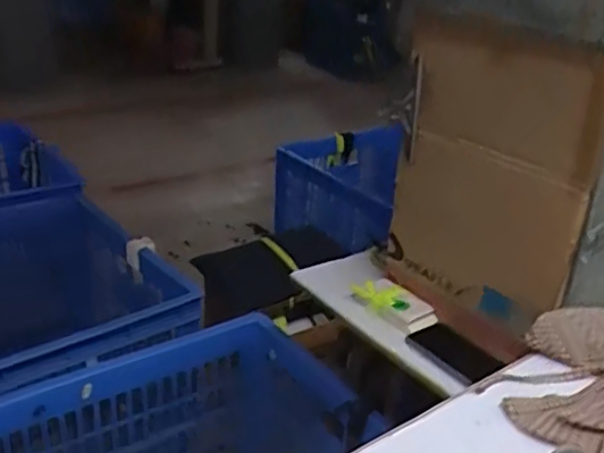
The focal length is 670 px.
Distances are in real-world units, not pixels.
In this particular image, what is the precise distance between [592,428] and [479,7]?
0.511 m

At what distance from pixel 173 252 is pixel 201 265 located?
77.2 cm

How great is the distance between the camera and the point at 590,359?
2.506ft

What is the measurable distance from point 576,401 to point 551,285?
193 millimetres

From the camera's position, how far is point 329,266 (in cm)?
108.9

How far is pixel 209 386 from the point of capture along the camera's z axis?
1270mm

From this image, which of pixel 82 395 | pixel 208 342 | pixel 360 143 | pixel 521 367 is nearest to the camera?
pixel 521 367

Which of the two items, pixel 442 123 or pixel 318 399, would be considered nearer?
pixel 442 123

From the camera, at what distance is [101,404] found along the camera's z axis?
1138 mm

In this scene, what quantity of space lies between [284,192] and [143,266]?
729mm

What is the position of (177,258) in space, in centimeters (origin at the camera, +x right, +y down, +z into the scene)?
(-45.0, 11.6, 243.3)

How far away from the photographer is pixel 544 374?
0.753m

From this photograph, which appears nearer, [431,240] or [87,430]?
[431,240]

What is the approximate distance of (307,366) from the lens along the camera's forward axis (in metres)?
1.332

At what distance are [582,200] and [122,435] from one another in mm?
886

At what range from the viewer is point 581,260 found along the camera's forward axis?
0.783 m

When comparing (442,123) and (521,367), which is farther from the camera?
(442,123)

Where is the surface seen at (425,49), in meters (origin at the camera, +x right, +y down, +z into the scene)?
(0.162, -0.233, 0.885)

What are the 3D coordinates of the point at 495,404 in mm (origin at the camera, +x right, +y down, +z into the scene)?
(207, 191, 706)

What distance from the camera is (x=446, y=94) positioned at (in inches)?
35.89

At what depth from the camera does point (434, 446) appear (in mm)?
653

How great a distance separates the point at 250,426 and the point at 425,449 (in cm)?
76.1

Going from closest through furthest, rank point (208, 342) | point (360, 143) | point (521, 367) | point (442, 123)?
point (521, 367) < point (442, 123) < point (208, 342) < point (360, 143)
